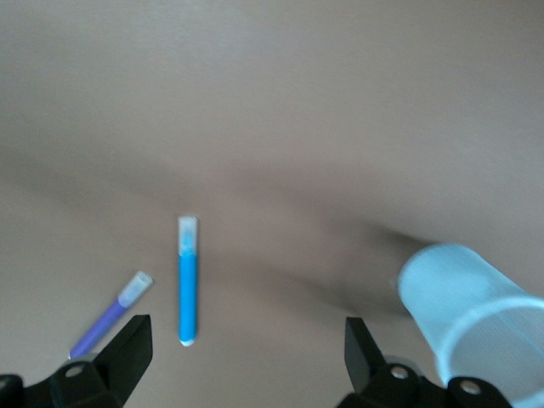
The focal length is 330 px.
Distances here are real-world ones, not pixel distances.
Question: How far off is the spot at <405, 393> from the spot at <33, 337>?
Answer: about 396 mm

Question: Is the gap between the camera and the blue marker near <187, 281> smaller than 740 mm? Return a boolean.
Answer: true

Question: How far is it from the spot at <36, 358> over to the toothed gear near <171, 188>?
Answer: I can't answer that: there isn't a toothed gear in the photo.

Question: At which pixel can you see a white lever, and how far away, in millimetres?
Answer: I can't answer that: there isn't a white lever in the photo.

